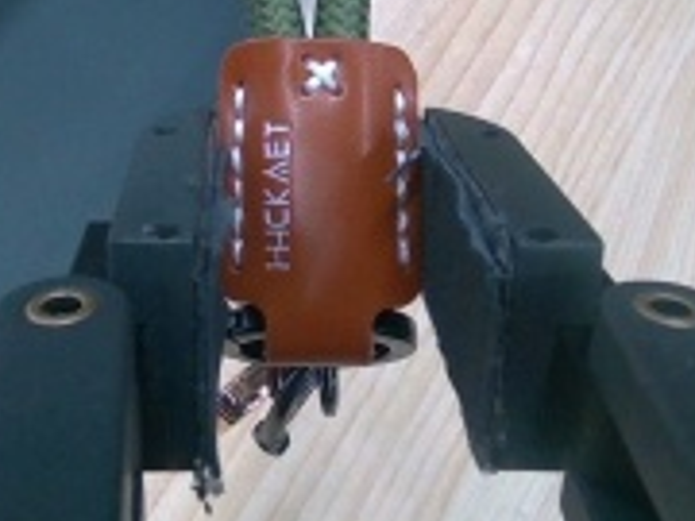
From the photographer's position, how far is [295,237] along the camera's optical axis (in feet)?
0.322

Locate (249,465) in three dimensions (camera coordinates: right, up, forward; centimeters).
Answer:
(-3.0, -6.0, 25.1)

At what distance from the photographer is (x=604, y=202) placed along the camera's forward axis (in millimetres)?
309

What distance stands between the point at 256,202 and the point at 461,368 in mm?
30

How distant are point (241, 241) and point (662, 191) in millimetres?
253

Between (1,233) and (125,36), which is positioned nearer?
(1,233)

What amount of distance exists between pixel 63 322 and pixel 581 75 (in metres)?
0.287

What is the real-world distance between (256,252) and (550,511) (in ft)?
0.663

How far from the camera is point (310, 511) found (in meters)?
0.252

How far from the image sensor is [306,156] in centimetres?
9.8

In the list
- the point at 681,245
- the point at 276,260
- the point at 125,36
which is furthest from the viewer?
the point at 681,245

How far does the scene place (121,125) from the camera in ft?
0.893

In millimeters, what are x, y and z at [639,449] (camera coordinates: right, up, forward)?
(23, -15, 70)

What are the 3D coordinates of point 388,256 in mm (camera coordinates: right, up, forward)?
(5, 1, 101)

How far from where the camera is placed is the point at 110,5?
28.4cm

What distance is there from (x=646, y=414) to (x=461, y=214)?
1.17 inches

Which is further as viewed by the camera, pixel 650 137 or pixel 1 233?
pixel 650 137

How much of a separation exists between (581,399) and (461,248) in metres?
0.019

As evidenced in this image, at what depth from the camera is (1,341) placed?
2.72 inches

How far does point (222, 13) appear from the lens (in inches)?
11.58

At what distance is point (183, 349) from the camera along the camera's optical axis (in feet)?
0.265

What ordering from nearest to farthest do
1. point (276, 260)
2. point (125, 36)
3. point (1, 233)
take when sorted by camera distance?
point (276, 260) < point (1, 233) < point (125, 36)
